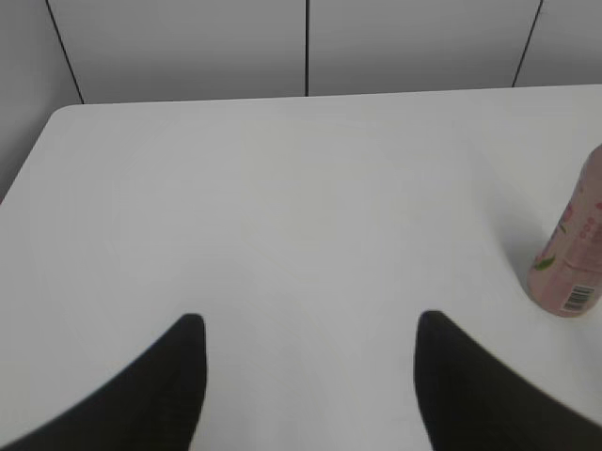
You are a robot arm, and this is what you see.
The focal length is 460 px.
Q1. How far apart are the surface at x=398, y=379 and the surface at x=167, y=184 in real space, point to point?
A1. 34.8 centimetres

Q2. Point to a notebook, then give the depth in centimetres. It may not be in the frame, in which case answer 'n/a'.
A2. n/a

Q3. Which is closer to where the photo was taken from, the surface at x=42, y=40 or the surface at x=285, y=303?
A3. the surface at x=285, y=303

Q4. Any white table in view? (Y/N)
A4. Y

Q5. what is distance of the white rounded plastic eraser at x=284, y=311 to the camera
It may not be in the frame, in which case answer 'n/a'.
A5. n/a

